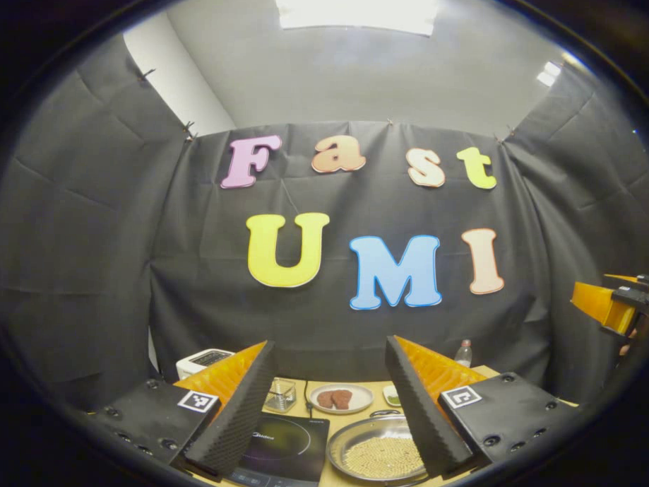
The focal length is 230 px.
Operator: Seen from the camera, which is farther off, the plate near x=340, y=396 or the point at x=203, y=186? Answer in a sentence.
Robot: That would be the point at x=203, y=186.
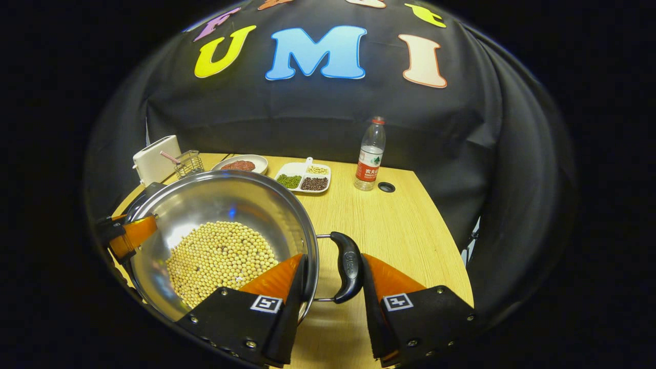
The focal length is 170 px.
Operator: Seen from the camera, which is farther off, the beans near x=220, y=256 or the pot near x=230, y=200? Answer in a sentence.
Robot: That would be the pot.
